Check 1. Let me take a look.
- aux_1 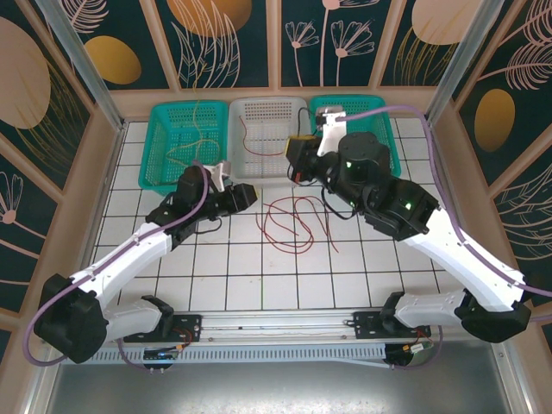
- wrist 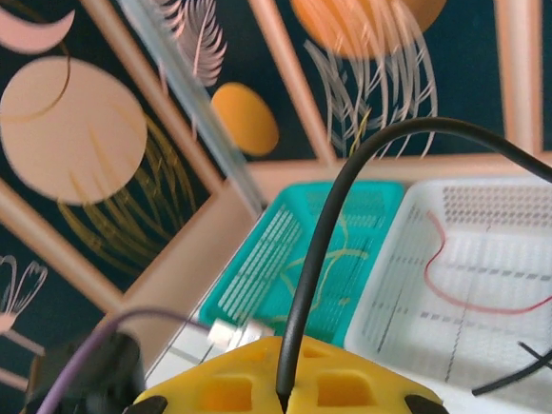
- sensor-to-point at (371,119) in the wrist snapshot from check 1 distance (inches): 26.4
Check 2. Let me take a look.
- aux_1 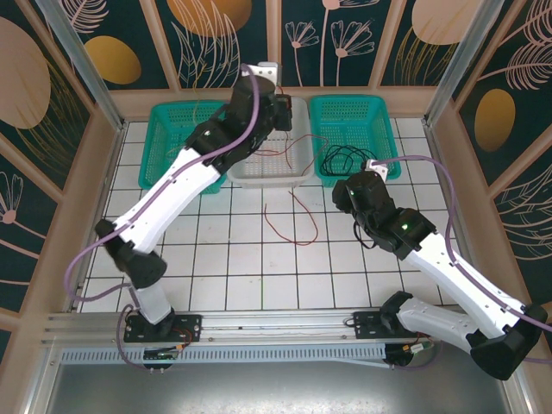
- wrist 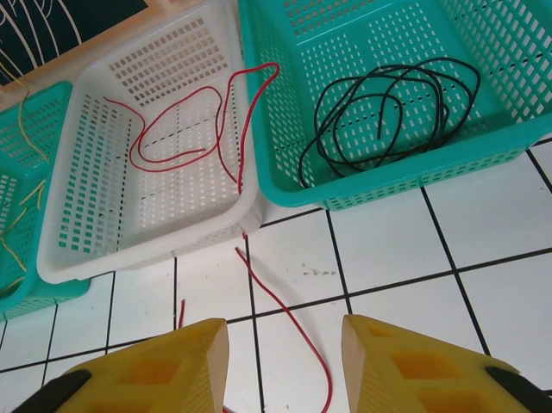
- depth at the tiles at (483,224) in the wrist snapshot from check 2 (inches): 12.2
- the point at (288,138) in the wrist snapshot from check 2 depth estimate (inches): 14.2
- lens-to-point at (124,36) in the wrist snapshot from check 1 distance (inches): 28.7
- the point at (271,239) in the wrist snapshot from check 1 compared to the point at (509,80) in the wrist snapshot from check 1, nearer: point at (509,80) in the wrist snapshot from check 1
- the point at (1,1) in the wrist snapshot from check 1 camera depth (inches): 22.8
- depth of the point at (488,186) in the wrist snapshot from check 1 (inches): 22.6
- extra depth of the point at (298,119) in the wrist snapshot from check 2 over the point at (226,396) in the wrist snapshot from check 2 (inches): 3.1
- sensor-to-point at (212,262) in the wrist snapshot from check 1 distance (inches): 36.1
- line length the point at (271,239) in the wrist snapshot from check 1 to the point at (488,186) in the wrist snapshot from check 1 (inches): 15.2
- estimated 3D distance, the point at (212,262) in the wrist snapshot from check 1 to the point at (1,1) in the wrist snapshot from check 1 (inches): 24.5
